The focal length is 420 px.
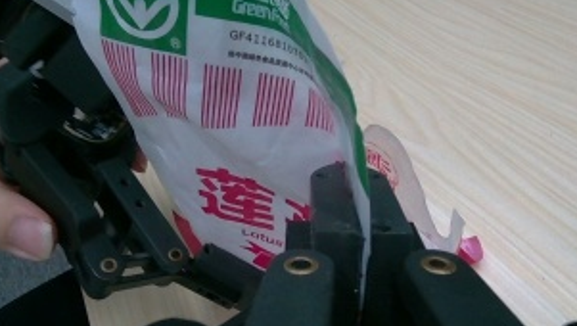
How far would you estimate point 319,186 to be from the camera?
0.097 metres

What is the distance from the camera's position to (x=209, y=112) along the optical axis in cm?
9.6

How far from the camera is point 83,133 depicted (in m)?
0.151

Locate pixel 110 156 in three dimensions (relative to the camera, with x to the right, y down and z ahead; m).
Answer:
(-0.066, -0.002, 0.157)

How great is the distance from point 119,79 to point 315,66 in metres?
0.045

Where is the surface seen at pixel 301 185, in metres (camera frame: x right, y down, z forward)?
(0.004, 0.006, 0.113)

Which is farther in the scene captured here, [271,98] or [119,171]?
[119,171]

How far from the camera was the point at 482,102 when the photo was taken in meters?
0.311

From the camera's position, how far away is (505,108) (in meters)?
0.303

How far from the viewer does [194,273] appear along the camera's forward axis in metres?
0.154

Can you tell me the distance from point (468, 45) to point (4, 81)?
0.345 meters

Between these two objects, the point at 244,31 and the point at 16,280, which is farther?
the point at 16,280

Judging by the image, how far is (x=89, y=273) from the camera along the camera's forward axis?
0.141 m

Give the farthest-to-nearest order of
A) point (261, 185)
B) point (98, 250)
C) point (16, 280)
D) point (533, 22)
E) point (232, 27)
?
point (16, 280) > point (533, 22) > point (98, 250) > point (261, 185) > point (232, 27)

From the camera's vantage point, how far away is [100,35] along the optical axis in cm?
11.2

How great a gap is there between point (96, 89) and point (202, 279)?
7.5 cm

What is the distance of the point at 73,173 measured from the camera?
6.18 inches

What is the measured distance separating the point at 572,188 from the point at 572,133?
2.03 inches

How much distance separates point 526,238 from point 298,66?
0.205m

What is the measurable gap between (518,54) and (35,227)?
0.365m

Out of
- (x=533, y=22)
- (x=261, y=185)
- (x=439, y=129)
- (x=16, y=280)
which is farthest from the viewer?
(x=16, y=280)

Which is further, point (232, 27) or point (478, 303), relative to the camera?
point (232, 27)

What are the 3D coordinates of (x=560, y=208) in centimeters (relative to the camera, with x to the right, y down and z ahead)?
(16.3, 2.7, 24.0)
